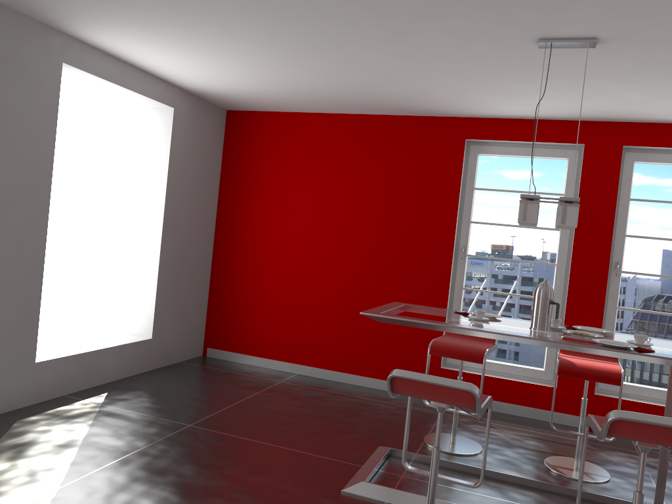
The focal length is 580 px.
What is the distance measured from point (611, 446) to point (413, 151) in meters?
2.98

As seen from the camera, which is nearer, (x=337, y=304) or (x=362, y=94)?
(x=362, y=94)

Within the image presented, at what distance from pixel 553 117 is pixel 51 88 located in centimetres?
392

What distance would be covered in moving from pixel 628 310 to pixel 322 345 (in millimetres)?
2764

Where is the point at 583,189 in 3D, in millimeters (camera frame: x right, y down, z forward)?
(2110, -534, 4957)

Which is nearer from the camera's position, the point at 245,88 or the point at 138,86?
the point at 138,86

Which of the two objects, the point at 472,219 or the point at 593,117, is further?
the point at 472,219

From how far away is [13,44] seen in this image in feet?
12.0

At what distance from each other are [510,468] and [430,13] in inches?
113

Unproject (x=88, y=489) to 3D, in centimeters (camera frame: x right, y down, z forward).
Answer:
(-125, 120, 294)

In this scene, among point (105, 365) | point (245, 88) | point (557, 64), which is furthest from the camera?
point (245, 88)

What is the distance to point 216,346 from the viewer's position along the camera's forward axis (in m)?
6.11

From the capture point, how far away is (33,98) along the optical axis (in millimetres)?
3834

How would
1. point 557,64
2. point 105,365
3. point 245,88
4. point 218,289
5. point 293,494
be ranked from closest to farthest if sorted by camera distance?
point 293,494 → point 557,64 → point 105,365 → point 245,88 → point 218,289

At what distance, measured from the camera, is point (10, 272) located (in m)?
3.81

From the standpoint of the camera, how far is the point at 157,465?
10.8 feet

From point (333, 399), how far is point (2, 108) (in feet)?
10.8

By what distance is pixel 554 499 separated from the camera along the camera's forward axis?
11.2 feet

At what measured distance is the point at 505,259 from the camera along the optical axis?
5276mm

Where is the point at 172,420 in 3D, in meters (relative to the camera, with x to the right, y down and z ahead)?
(-1.14, 1.18, 4.06)

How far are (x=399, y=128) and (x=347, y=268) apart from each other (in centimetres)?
141

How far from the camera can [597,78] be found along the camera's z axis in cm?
380

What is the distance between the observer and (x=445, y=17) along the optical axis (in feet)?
10.0
